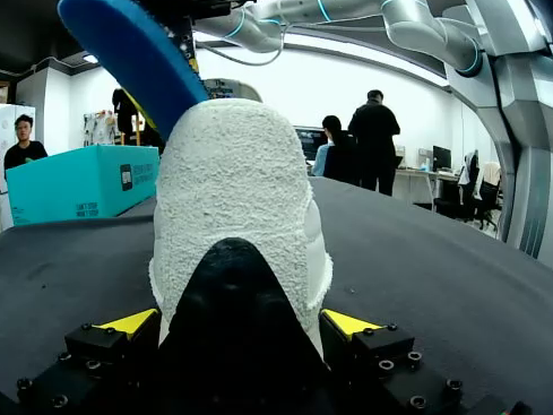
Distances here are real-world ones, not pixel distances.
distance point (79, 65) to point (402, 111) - 5.3 meters
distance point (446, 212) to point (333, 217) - 3.2 meters
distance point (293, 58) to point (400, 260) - 3.6 meters
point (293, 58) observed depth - 3.0 meters
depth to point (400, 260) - 0.2 meters
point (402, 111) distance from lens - 3.4 meters
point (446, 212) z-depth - 2.7 meters
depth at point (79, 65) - 2.3 meters
